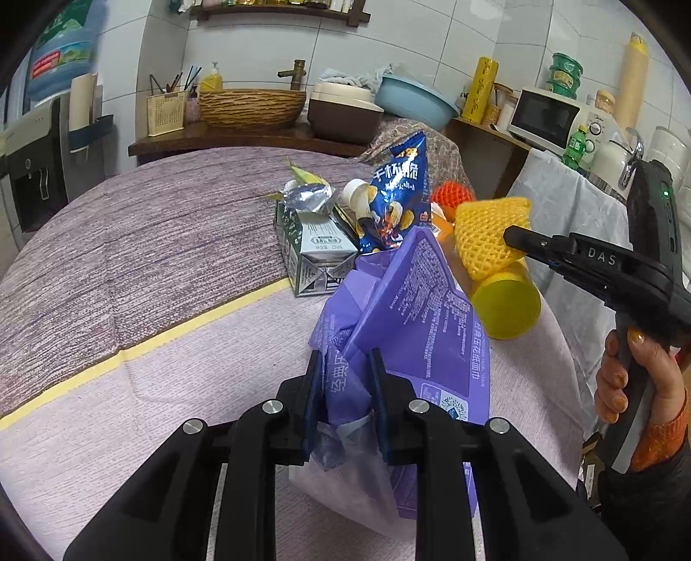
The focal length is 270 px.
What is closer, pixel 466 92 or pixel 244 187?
pixel 244 187

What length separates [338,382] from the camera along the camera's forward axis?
0.341 feet

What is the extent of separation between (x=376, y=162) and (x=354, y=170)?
340 millimetres

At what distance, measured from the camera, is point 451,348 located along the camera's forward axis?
0.152m

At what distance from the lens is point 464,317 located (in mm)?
166

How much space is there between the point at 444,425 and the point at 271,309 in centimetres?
16.4

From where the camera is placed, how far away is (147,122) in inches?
23.58

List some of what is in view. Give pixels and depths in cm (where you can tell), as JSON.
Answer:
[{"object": "dark wooden counter", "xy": [225, 138], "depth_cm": 64.1}, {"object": "grey milk carton", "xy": [311, 250], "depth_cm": 18.9}, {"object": "microwave", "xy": [546, 117]}, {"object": "yellow foam fruit net", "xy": [488, 233]}, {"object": "round cloth-covered table", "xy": [143, 259], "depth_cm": 20.5}, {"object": "purple plastic wrapper", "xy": [415, 328], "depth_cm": 14.9}]

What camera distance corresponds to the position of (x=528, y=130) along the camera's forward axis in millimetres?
715

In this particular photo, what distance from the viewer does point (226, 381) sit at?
0.493 feet

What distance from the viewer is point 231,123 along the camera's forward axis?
0.660m

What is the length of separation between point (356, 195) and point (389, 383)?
0.250m

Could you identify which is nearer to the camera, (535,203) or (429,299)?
(429,299)

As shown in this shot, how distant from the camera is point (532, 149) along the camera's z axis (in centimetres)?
62.9

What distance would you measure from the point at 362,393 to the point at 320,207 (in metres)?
0.149

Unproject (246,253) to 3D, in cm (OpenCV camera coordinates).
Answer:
(-9.8, -3.5, 24.5)

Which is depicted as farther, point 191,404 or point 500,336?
point 500,336

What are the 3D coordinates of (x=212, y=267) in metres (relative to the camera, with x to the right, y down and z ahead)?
(-0.123, -0.020, 0.221)
